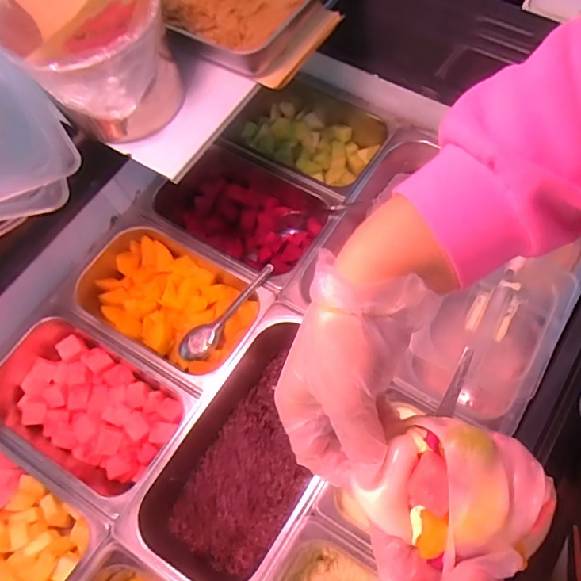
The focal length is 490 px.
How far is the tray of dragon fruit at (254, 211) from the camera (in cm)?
72.9
